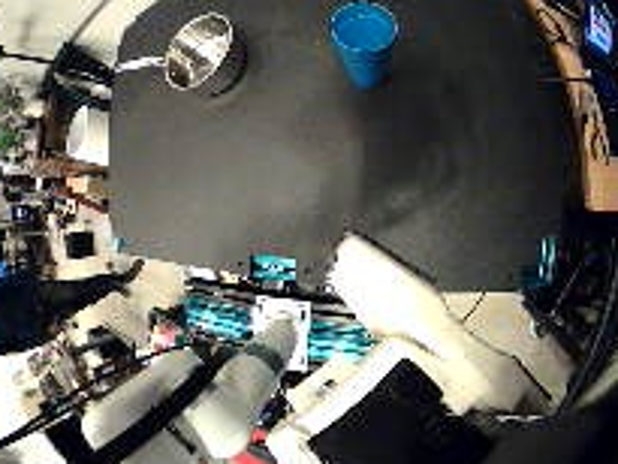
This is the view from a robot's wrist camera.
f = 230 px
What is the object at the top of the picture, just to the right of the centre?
A blue cup.
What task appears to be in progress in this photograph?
A robot appears to be set up to handle the items on the tabletop, although the exact task is not clear.
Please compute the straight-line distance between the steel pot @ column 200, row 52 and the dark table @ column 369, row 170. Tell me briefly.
Close to 475 millimetres.
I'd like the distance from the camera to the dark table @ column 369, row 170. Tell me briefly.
The depth is 381 millimetres.
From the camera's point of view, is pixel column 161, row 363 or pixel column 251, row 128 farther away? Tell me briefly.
Probably pixel column 251, row 128.
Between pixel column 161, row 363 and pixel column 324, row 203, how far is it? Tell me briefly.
roughly 399 millimetres
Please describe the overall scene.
A dark tabletop fills much of the view, with a shiny metal pot and a blue cup standing near its far edge. Pale robotic parts extend across the lower portion of the picture, alongside some teal components. The surroundings are cluttered, with assorted equipment and cables at the sides.
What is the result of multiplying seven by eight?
Fifty-six.
